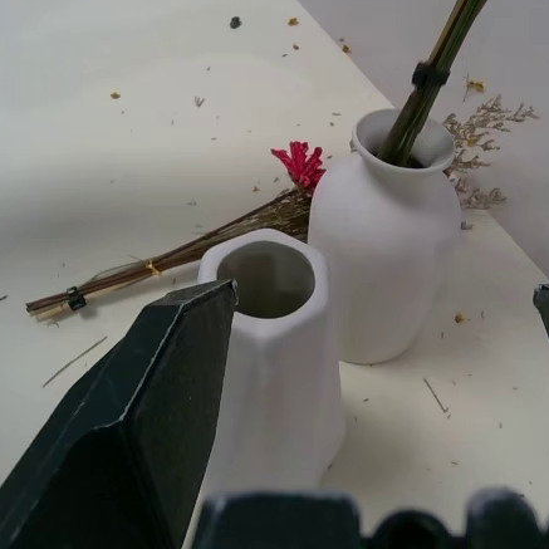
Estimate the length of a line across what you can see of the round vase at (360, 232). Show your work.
Real size ≈ 7.1 cm
Edges: (309, 217), (449, 259)
Apparent size = √((449 - 309)² + (259 - 217)²) = 146 px
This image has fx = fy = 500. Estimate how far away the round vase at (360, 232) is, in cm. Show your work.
Distance from the camera = focal length · real size / apparent size = 500 · 7.1 / 146 = 24.3 cm
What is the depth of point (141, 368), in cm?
6.4
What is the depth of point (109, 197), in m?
0.353
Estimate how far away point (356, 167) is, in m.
0.230
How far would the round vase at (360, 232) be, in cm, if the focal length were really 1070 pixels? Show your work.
Distance from the camera = focal length · real size / apparent size = 1070 · 7.1 / 146 = 52.0 cm
